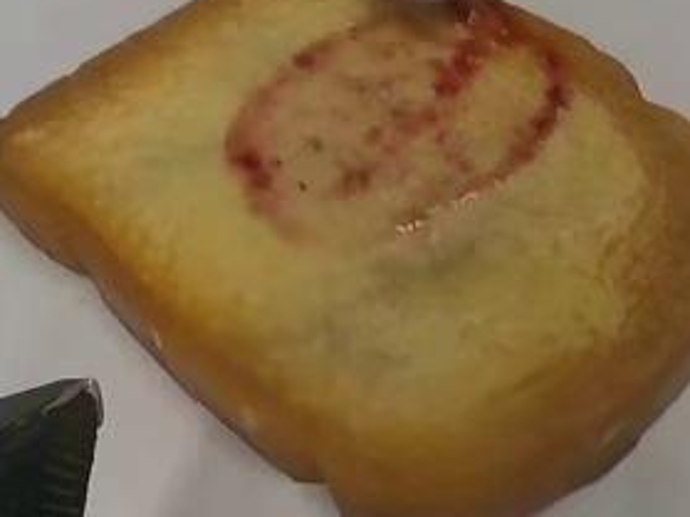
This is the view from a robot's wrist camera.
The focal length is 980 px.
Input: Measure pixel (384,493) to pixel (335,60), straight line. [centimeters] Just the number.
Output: 9.8
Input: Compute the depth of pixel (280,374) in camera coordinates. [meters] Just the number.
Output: 0.163
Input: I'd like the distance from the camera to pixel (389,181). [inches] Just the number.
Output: 7.4
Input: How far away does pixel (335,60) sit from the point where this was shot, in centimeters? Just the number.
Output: 21.0
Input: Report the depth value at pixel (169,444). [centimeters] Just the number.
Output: 17.7
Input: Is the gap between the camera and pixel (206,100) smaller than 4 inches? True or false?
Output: false
